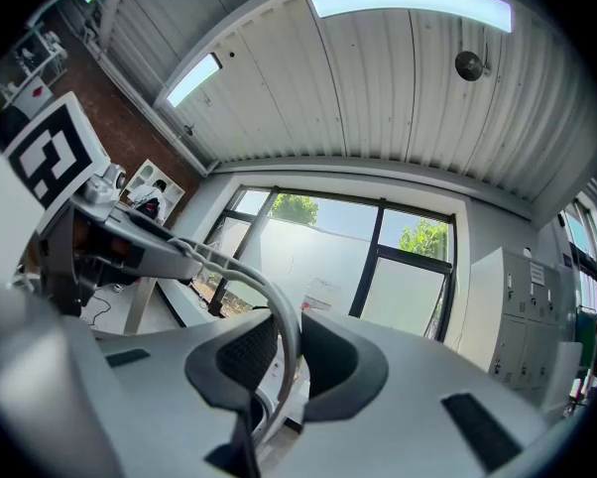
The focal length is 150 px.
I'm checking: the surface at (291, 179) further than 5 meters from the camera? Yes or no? no
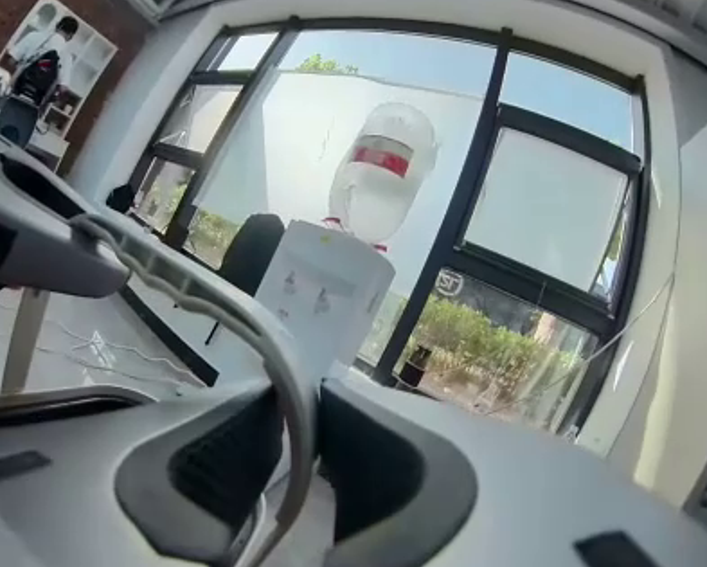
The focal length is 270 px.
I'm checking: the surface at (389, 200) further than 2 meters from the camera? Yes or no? no
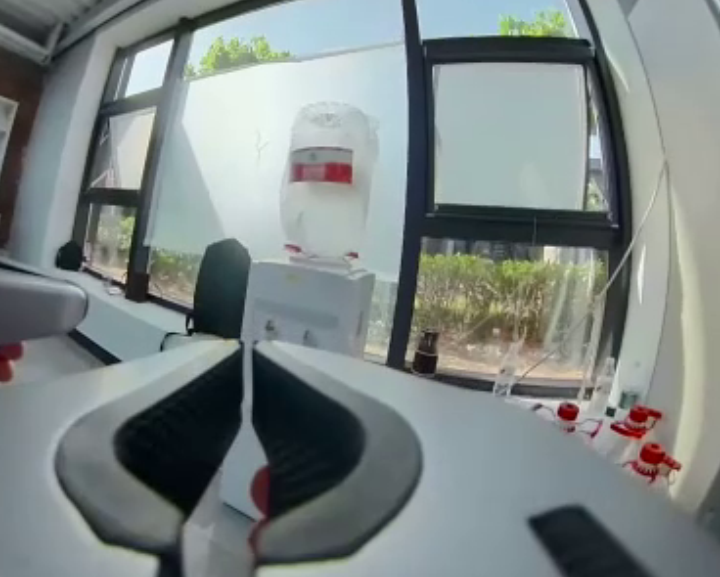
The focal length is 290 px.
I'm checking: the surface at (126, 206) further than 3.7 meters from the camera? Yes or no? no
